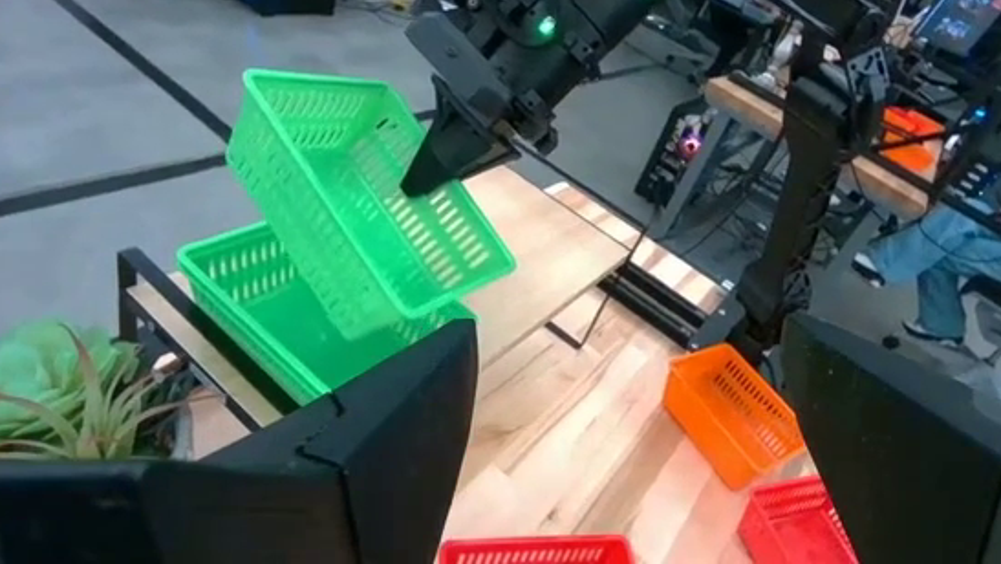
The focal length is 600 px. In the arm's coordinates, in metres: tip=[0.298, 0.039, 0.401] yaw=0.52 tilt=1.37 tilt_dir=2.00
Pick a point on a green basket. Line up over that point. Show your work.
Green basket: at (392, 251)
Where the gripper would land: below the image
Error right in the image ≈ -0.068 m
Error up in the image ≈ 0.248 m
Image right, in the arm's axes = (cos(yaw), sin(yaw)) = (cos(0.52), sin(0.52)) = (0.868, 0.497)
Image up, in the arm's axes = (-sin(yaw), cos(yaw)) = (-0.497, 0.868)
Move = error right × image right + error up × image up = -0.068 × (0.868, 0.497) + 0.248 × (-0.497, 0.868) = (-0.182, 0.181) m
Goal = tip + move = (0.298, 0.039) + (-0.182, 0.181) = (0.116, 0.220) m
Distance to move = √((-0.182)² + 0.181²) = 0.257 m
Lined up already (within 0.02 m)? 0.257 ≥ 0.02, so no
